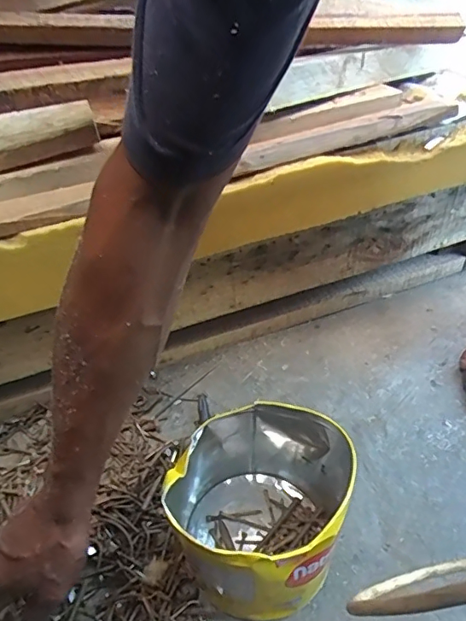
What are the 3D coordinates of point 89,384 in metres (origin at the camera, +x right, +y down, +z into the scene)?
(-0.097, 0.050, 0.330)

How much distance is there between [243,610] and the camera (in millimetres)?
464

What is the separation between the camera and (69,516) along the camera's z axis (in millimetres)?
373

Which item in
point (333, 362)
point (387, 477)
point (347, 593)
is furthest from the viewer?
point (333, 362)

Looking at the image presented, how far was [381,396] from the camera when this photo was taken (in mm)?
640

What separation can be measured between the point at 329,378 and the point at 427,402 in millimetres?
121

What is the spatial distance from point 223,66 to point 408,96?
21.11 inches

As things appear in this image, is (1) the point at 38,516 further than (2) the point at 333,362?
No

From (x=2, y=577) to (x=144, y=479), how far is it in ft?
0.642

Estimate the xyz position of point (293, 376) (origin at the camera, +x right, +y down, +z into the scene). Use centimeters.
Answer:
(8.0, 8.9, 67.1)

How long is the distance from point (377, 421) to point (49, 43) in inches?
22.80

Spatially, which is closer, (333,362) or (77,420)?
(77,420)

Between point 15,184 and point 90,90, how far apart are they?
13.6cm

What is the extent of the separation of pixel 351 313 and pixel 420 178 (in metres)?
0.208

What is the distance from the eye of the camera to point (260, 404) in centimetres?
45.1

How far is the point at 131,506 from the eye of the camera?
0.521 metres

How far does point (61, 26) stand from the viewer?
1.836 feet

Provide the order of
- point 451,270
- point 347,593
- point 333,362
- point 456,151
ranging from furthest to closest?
1. point 451,270
2. point 333,362
3. point 456,151
4. point 347,593

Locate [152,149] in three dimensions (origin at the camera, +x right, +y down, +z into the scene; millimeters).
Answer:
(-42, -82, 262)

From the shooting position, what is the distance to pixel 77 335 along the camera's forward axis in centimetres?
31.5

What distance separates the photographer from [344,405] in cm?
63.4

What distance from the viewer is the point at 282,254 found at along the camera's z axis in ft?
2.078

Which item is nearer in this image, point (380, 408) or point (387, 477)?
point (387, 477)
